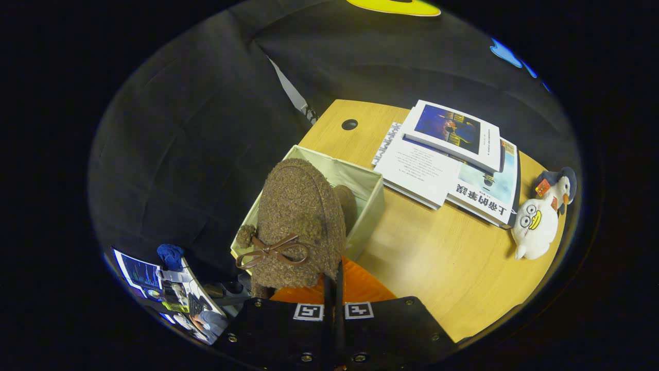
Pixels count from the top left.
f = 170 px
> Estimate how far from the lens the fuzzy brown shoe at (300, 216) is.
About 12.0 centimetres
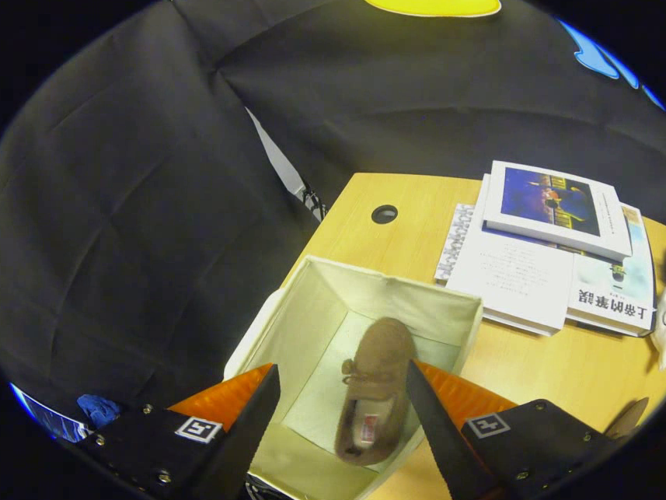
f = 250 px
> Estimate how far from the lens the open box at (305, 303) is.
About 29.5 centimetres
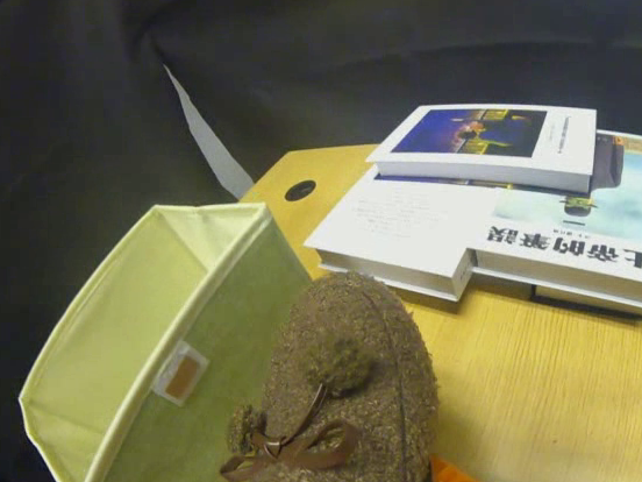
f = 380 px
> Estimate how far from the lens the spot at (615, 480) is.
About 15.2 centimetres
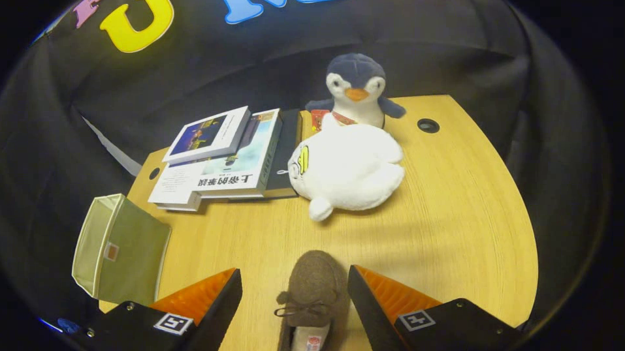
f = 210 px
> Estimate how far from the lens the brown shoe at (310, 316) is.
About 21.1 centimetres
